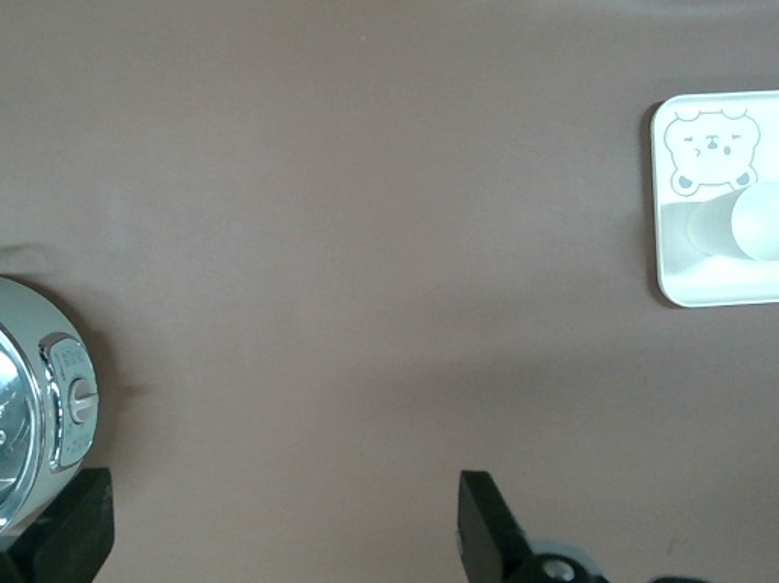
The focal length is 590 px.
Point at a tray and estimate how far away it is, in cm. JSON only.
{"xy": [722, 283], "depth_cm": 61.6}
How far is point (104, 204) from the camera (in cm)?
60.9
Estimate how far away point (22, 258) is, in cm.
60.9
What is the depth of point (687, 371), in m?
0.62
